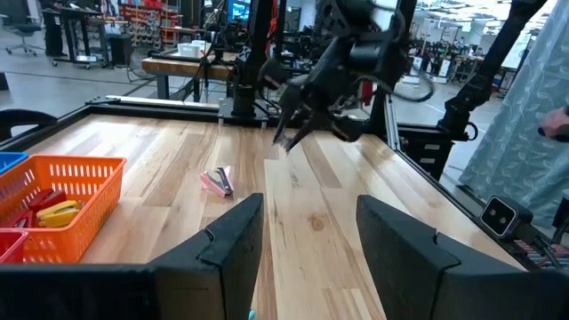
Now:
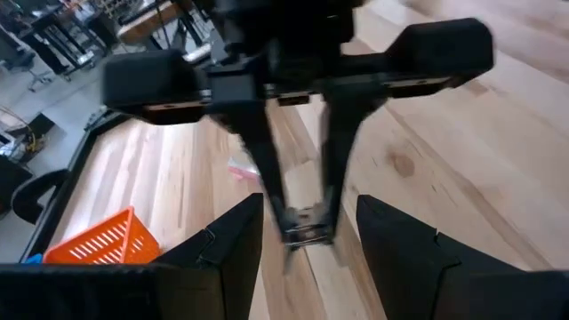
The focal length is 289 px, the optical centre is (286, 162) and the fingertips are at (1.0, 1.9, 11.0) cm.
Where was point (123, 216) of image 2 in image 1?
[113, 161]
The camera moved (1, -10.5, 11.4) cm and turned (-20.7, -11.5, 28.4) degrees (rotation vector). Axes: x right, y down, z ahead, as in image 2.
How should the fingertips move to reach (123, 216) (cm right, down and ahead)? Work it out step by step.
Same point in image 1: (113, 161)
Lens distortion: small
Corrected for the turn = (113, 161) rotated by (20.7, 11.5, -28.4) degrees = (174, 127)
Disparity in y = 127 - 216 = -89 px
Pixels from centre = 127 - 162 = -35 px
Depth = (focal length * move down - pixels from centre * move ahead) / disparity = (289 * (-10.5) - (-35) * 11.4) / (-89) = (-3034.5 - (-399)) / (-89) = -2635.5 / (-89) = 29.6 cm
Right of the camera ~ -16.9 cm
Down from the camera ~ 5.6 cm
Offset = (right, down, depth) - fingertips = (-16.9, 5.6, 29.6) - (1.0, 1.9, 11.0) = (-17.9, 3.7, 18.6) cm
Would closing now pinch that exact spot? no
